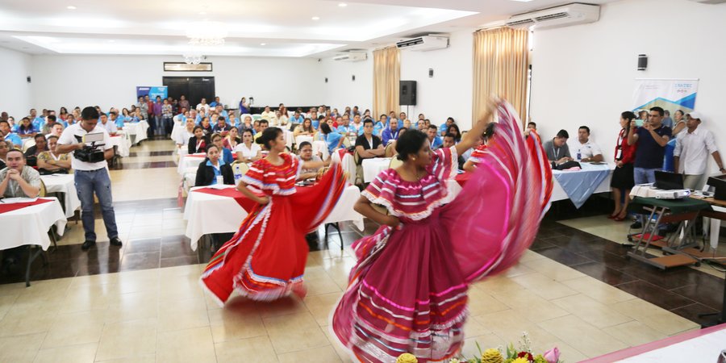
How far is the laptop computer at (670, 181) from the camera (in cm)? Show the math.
Endpoints: (653, 183), (683, 186)
Real size: about 33.9 cm
Apparent size = sqrt((683 - 653)^2 + (186 - 183)^2) = 30 px
Focal length: about 520 px
Depth = focal length * real size / apparent size = 520 * 33.9 / 30 = 587.6 cm
